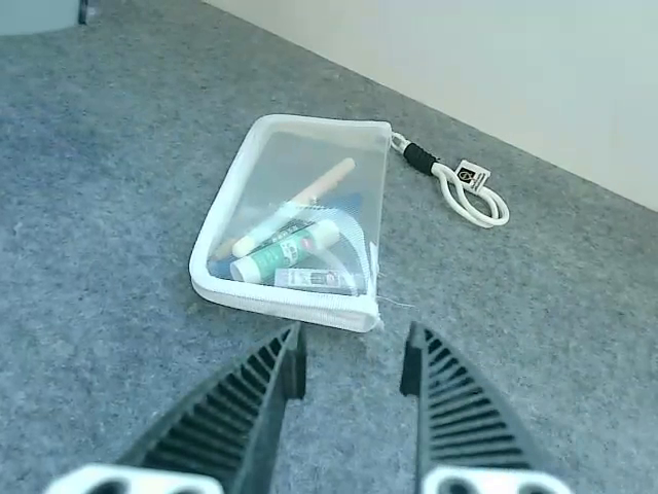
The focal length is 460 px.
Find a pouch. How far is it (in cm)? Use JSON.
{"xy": [299, 154], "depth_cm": 42.6}
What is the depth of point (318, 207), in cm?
38.0
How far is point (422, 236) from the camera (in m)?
0.38
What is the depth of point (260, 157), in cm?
41.0
